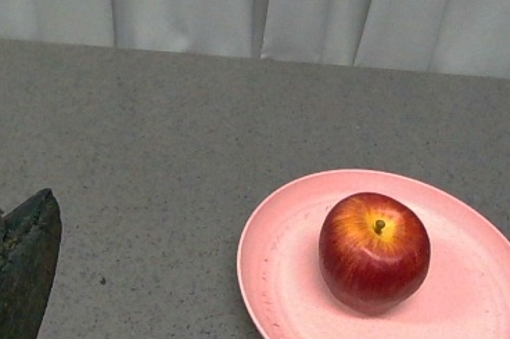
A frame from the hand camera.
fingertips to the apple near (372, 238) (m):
0.086 right, 0.205 down, 0.210 forward
